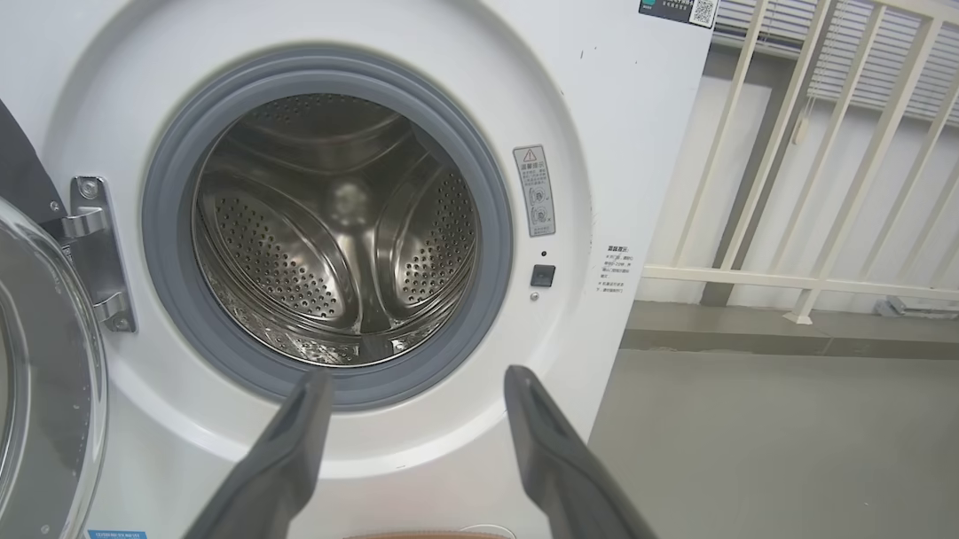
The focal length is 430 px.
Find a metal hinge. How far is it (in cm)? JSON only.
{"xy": [87, 240], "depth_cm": 34.5}
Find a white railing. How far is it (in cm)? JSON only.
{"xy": [817, 280], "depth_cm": 149.0}
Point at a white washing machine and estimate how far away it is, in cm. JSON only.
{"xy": [359, 174], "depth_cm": 70.2}
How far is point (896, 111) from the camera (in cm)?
119.4
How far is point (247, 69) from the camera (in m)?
0.327
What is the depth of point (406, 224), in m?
0.729
